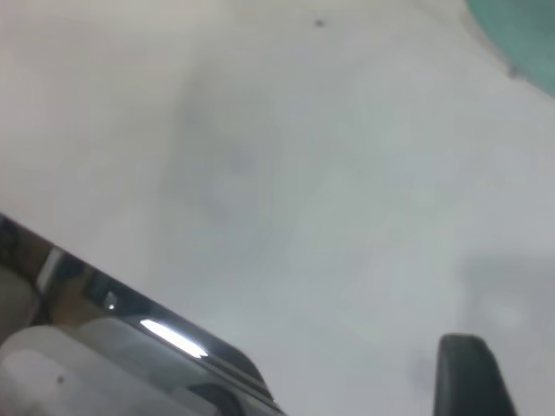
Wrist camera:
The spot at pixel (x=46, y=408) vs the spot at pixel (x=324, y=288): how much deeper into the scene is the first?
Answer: 35.4 cm
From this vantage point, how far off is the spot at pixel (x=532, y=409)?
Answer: 46.0 cm
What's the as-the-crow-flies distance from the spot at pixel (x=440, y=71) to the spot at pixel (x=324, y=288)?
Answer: 17.7 cm
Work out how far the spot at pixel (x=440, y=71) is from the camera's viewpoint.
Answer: 49.4 cm
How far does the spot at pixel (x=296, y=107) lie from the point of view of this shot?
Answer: 51.5 cm
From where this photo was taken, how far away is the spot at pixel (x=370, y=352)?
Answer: 48.7 cm
